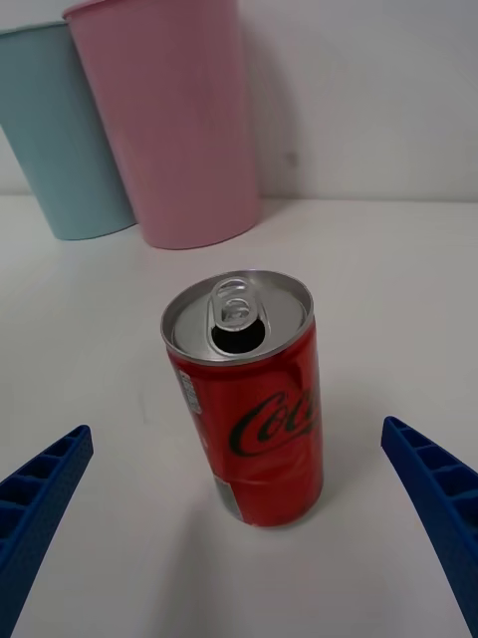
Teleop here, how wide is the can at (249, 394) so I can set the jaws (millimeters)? Around 47 mm across.
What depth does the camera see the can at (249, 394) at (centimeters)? Roughly 12.1 cm from the viewpoint.
